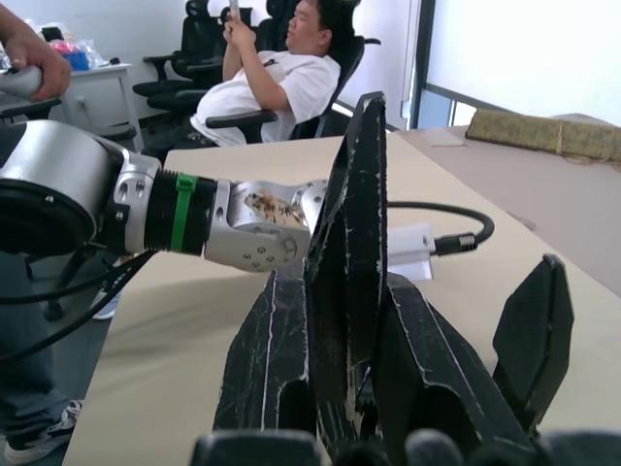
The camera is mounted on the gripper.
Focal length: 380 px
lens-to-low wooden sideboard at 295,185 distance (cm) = not in this picture
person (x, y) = 261,82
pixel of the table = 176,320
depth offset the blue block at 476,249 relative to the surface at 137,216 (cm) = not in the image
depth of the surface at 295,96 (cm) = 124.2
